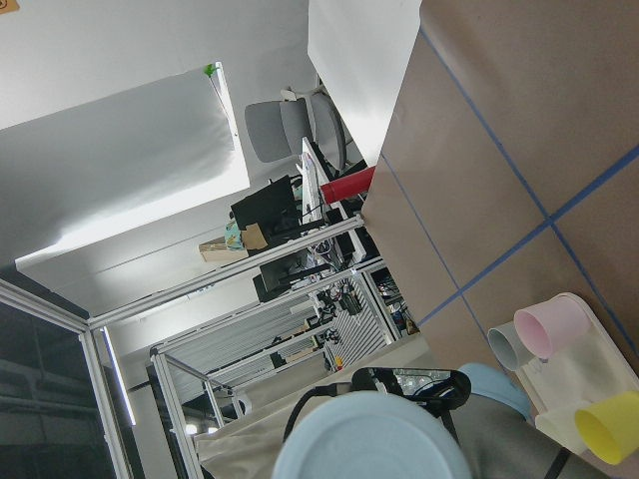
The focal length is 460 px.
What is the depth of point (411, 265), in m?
1.27
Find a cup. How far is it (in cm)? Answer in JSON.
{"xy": [549, 324], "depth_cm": 63.8}
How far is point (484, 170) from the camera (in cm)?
78.2
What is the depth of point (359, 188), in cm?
142.9
